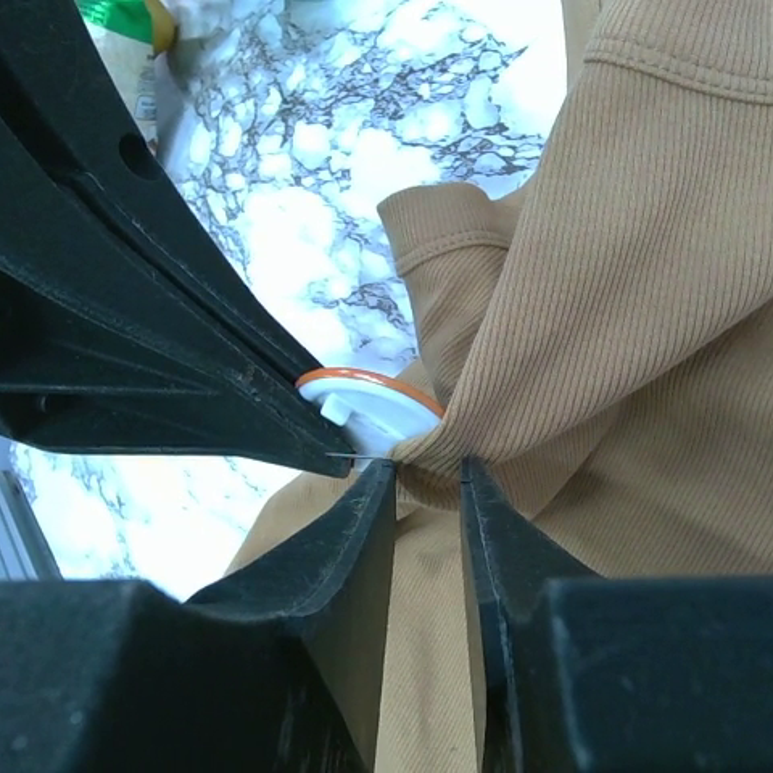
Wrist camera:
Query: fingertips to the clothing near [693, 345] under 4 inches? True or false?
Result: true
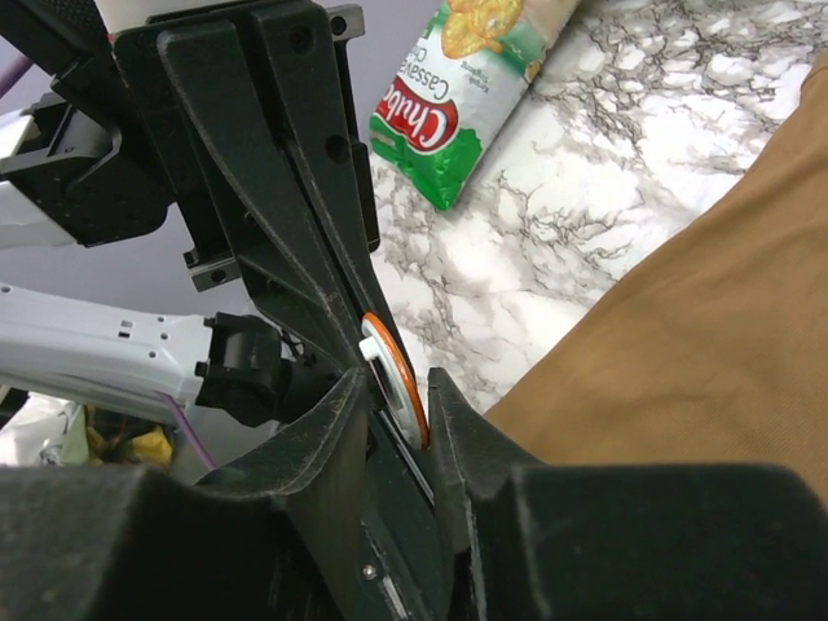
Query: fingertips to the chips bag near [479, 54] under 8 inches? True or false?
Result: false
